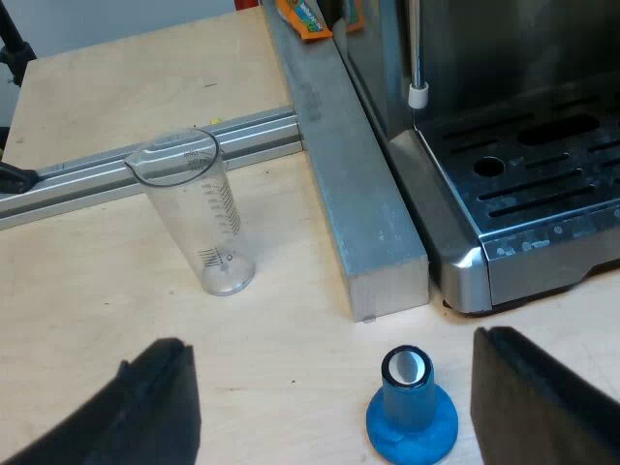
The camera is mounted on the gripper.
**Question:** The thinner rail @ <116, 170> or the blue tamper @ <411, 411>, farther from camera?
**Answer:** The thinner rail is further.

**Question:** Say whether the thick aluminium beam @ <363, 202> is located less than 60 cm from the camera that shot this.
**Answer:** Yep.

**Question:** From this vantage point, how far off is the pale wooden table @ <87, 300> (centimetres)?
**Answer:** Somewhere near 43.4 cm.

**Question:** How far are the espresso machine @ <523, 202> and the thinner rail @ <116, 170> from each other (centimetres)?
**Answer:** 31.8 cm

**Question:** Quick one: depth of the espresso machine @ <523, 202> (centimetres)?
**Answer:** It's about 35.7 cm away.

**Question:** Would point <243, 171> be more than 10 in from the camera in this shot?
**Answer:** Yep.

